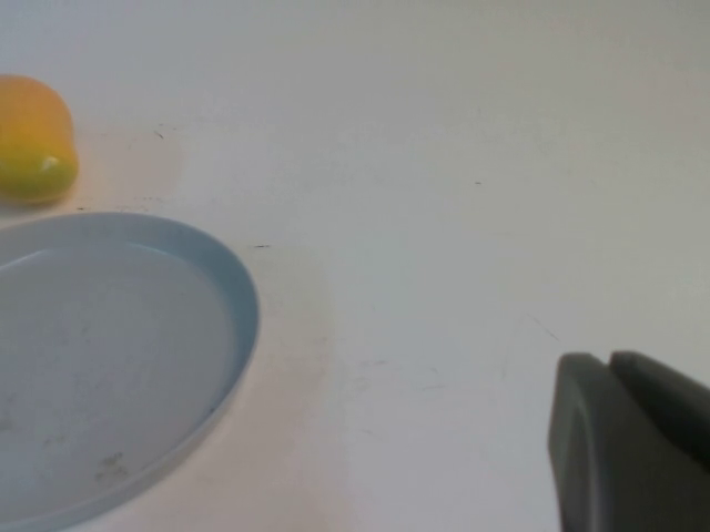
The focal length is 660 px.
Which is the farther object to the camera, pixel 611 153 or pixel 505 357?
pixel 611 153

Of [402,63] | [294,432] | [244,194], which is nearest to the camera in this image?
[294,432]

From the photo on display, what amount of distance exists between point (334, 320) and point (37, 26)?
1.356ft

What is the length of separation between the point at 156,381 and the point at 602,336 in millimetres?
196

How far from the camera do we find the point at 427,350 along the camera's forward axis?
0.293 metres

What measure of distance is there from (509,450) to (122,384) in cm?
15.5

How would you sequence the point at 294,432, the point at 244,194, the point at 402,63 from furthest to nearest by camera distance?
1. the point at 402,63
2. the point at 244,194
3. the point at 294,432

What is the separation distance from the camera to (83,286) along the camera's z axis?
312 mm

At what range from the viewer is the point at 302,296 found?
0.317 m

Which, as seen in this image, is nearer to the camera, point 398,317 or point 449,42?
point 398,317

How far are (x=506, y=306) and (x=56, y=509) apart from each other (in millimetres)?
205

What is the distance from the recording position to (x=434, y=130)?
1.438 ft

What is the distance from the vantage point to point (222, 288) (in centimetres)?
30.8

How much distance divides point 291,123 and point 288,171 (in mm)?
57

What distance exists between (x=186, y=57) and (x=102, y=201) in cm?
18.8

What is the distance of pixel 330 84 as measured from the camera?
0.483 metres

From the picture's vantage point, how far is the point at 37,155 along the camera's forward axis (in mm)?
341

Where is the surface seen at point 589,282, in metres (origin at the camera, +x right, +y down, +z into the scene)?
(0.120, 0.004, 0.331)

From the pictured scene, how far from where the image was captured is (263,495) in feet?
0.781

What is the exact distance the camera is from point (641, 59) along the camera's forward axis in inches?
20.90

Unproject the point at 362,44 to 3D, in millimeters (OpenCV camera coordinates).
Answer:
(13, -184, 538)

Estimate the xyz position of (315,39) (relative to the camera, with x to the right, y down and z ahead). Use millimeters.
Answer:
(-24, -190, 543)
